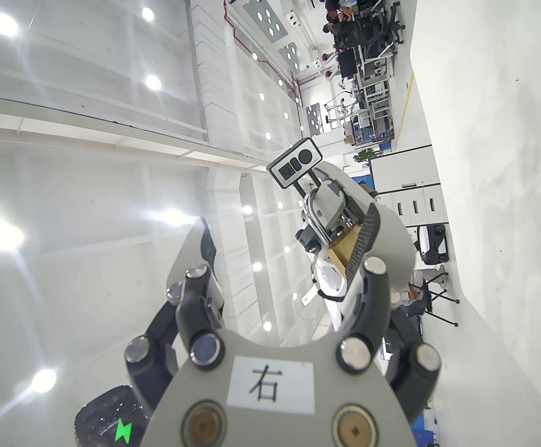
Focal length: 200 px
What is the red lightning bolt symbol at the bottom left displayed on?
The lightning bolt is green, not red, and it is on a dark, rounded object.
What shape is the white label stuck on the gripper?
Rectangular
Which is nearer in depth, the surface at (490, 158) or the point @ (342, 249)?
the point @ (342, 249)
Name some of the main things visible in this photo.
Gripper, another robot, ceiling lights, cabinets, office chair
